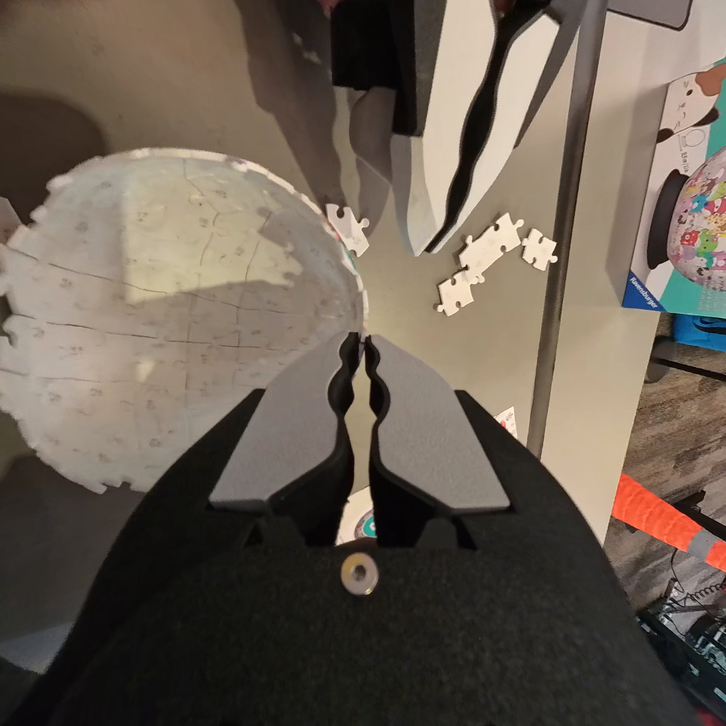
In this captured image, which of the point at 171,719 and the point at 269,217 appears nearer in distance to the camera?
the point at 171,719

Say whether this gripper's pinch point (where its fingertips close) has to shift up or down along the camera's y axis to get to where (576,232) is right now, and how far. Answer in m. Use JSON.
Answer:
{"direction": "up", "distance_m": 0.106}

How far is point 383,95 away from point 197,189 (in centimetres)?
8.5

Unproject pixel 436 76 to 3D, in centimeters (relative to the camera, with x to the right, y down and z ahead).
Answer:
(2.4, -9.5, 10.1)

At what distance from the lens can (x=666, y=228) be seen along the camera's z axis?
0.277m

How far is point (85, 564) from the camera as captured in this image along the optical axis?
8.02 inches

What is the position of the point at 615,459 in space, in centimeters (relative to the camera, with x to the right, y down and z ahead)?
(33.2, 12.8, 40.1)

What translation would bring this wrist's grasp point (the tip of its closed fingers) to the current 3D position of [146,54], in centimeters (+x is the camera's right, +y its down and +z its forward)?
(-10.4, -13.9, 0.4)

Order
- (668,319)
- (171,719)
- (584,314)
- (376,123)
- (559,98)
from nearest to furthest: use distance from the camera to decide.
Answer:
(171,719)
(376,123)
(559,98)
(584,314)
(668,319)

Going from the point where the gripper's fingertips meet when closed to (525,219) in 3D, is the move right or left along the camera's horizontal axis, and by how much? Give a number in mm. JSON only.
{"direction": "right", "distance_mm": 134}

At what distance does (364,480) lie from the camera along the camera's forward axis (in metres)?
0.267

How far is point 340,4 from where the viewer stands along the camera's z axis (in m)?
0.109

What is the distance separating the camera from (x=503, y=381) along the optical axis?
292 millimetres

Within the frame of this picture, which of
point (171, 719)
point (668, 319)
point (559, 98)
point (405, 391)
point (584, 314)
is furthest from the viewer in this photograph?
point (668, 319)

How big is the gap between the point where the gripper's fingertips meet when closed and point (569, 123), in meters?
0.259

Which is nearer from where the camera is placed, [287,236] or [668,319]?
[287,236]

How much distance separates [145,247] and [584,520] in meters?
0.180

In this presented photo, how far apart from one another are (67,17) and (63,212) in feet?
0.383

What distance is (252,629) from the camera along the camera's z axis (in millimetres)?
43

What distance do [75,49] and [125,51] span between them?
20mm

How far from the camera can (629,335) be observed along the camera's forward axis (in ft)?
1.112

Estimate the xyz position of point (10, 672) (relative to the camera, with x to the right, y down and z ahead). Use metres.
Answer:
(-0.237, 0.208, 0.205)

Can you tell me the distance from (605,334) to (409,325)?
0.237m

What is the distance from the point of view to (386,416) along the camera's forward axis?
0.279 ft

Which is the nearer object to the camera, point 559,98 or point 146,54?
point 146,54

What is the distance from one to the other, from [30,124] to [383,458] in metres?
0.217

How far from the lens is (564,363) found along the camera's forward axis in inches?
12.41
